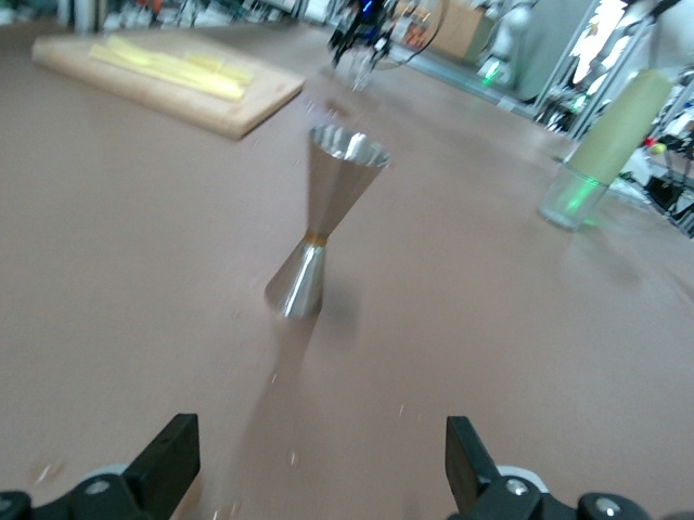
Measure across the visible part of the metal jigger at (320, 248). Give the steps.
Real span ~ 12.2 cm
Endpoints: (301, 317), (353, 132)
Apparent span = sqrt((353 - 301)**2 + (317 - 132)**2) = 192 px
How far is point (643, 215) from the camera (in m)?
0.955
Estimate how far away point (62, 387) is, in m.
0.184
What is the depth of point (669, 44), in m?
0.843
